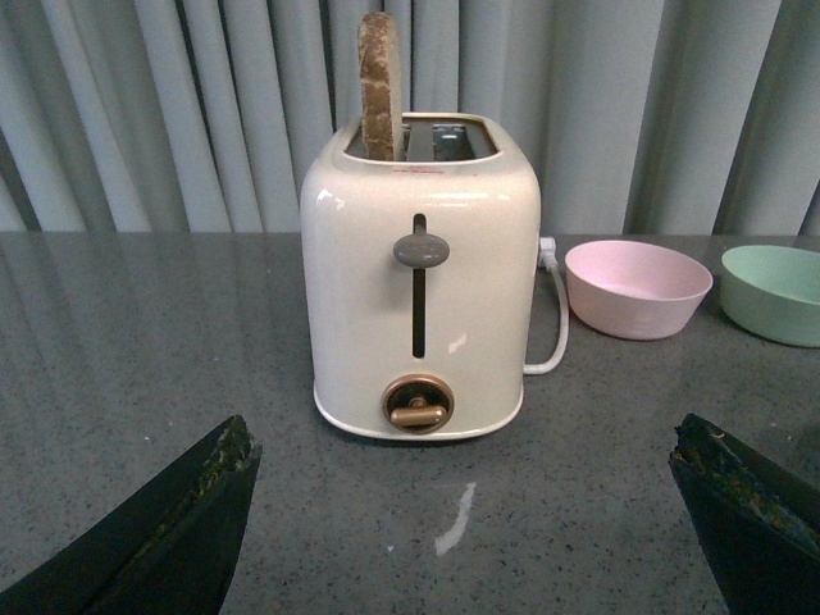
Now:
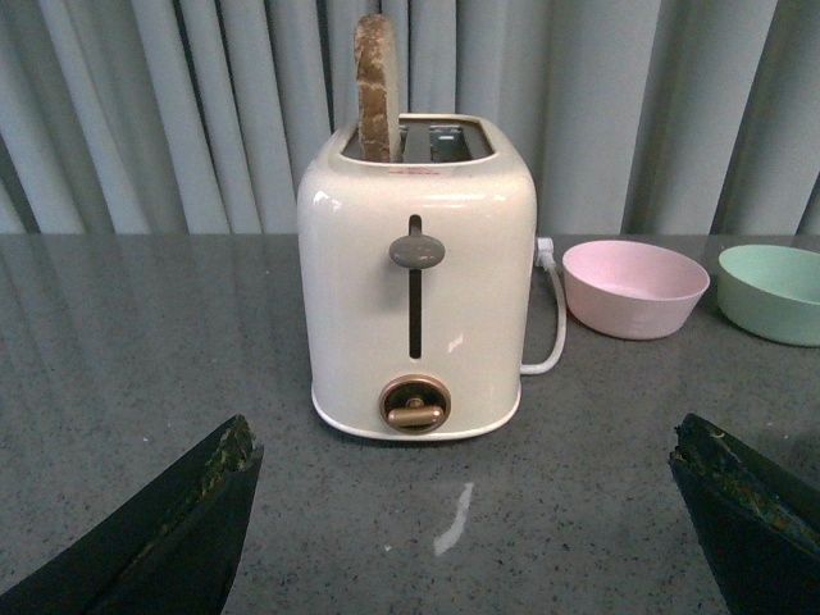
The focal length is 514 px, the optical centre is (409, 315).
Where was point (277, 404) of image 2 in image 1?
[279, 403]
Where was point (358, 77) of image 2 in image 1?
[361, 75]
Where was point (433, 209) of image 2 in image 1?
[437, 208]
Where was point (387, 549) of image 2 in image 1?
[390, 549]
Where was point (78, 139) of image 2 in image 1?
[80, 136]
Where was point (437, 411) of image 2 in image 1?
[440, 411]
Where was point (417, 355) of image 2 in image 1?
[420, 355]
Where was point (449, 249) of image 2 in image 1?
[453, 248]
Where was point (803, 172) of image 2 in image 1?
[806, 173]
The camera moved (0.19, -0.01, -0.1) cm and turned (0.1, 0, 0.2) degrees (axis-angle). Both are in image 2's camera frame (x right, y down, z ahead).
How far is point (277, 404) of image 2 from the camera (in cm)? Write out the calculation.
Same point in image 1: (279, 403)
Lens distortion: small
With the camera's turn undone = (279, 403) rotated by (-0.1, 0, -0.2) degrees = (279, 404)
Parallax in x = 279 - 277 = 2 px, too small to triangulate
Depth ≈ 34.5 cm
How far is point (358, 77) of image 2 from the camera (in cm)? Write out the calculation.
Same point in image 1: (361, 75)
Lens distortion: small
With the camera's turn undone = (361, 75) rotated by (-0.1, 0, -0.2) degrees = (360, 76)
Parallax in x = 360 - 358 = 2 px, too small to triangulate
Depth ≈ 29.1 cm
